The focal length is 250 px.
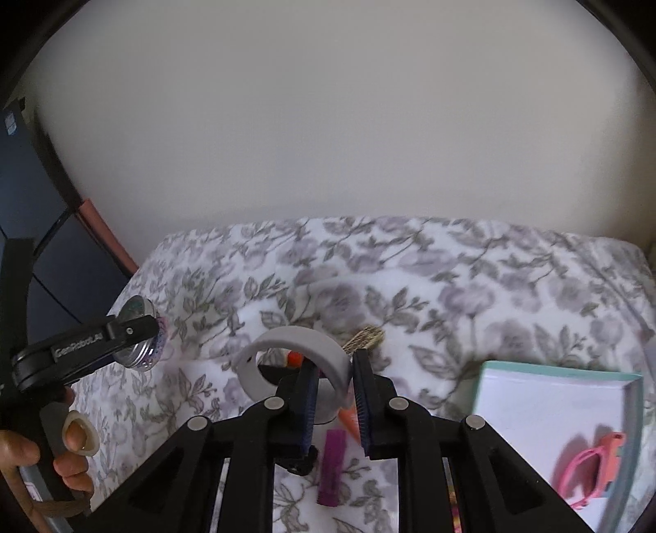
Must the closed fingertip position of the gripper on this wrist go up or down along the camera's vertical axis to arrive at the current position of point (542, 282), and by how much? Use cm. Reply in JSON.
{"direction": "up", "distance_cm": 4.5}

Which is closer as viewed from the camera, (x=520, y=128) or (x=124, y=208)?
(x=520, y=128)

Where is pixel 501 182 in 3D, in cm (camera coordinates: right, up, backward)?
(25.9, 16.4, -29.9)

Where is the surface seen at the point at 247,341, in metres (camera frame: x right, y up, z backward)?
(-0.119, -0.073, -0.332)

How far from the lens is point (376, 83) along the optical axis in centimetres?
26.4

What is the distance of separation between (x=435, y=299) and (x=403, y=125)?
0.252m

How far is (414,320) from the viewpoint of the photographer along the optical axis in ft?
0.906

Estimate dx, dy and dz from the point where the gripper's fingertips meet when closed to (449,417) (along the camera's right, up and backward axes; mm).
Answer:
(110, -86, -70)

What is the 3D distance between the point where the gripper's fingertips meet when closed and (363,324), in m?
0.170

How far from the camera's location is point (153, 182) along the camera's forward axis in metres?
0.593

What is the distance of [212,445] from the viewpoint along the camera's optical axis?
0.060m

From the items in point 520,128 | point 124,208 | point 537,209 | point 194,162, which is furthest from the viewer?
point 124,208

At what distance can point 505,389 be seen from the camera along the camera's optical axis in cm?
19.2

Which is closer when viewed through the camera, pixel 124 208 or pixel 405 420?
pixel 405 420

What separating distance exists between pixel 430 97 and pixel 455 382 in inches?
14.12

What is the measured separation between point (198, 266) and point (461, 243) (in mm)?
518

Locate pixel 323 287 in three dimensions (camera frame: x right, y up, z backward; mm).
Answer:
(-12, 2, -347)

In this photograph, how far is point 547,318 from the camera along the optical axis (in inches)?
8.53

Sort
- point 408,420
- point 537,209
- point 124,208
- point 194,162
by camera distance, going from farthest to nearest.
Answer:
1. point 124,208
2. point 194,162
3. point 537,209
4. point 408,420

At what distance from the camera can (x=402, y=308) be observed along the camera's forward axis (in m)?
0.293

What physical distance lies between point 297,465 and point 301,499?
0.169ft

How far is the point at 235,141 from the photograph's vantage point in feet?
1.358

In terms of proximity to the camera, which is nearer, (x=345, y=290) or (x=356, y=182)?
(x=345, y=290)

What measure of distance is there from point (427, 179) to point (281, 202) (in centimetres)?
29.4

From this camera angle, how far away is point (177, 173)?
0.534 m

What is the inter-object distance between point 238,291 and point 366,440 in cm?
37.8

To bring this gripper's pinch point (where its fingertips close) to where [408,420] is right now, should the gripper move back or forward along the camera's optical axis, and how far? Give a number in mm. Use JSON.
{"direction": "back", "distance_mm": 62}
